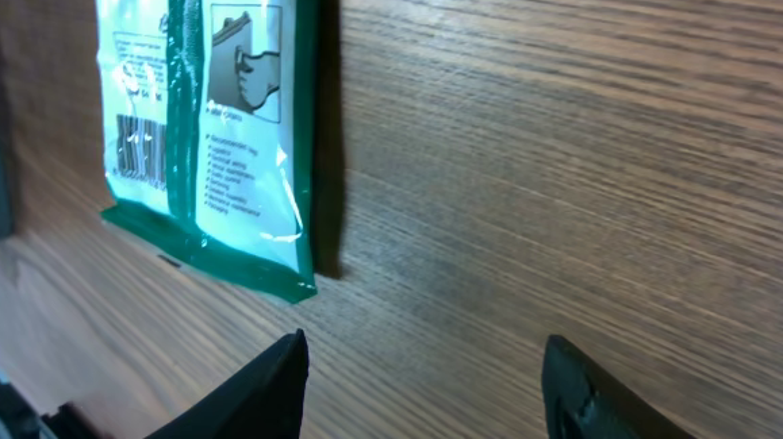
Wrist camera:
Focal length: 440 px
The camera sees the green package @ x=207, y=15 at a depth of 171 mm.
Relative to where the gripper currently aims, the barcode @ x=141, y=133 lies 133 mm left and 13 mm up.
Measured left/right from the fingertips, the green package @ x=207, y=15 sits 86 mm left.
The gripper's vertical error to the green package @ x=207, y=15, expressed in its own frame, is 64 mm up.
